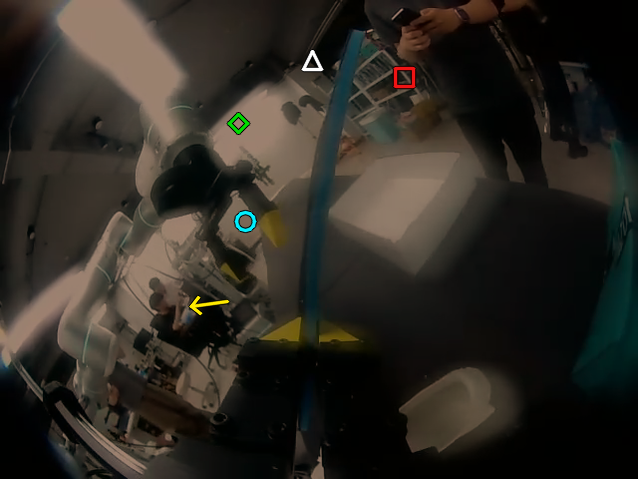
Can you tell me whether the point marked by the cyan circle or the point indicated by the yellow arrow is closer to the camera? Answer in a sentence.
That would be the point indicated by the yellow arrow.
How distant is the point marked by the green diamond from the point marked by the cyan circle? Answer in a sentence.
I'd say 7.3 feet.
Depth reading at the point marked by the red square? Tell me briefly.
Looks like 7.5 feet.
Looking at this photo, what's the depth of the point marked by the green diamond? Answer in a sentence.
It's about 12.6 feet away.
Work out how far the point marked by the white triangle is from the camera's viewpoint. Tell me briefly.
Estimated at 12.2 feet.
